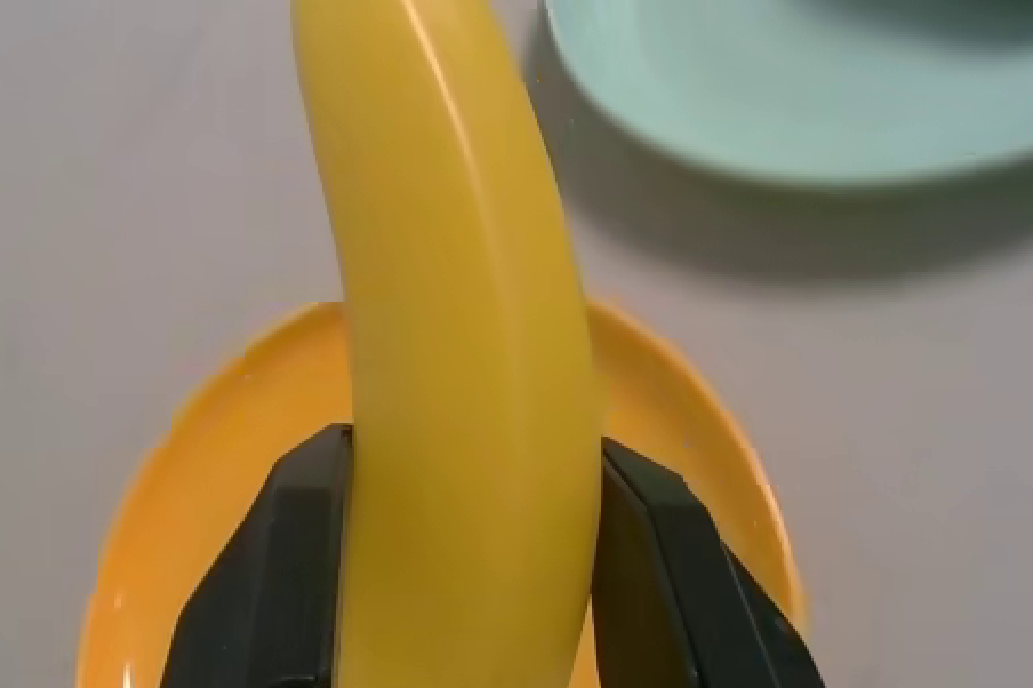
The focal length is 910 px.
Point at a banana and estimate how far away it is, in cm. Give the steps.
Pixel: (474, 481)
Edge pixels: (353, 364), (590, 352)
Size in the image = sqrt((590 - 353)**2 + (364 - 352)**2) = 237 px
Physical size ~ 3.0 cm
Distance = focal length * physical size / size in the image = 910 * 3.0 / 237 = 11.5 cm
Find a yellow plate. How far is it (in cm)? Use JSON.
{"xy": [277, 394], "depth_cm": 29.9}
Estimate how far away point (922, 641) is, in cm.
18.9
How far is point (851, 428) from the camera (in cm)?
21.3
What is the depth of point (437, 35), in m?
0.10
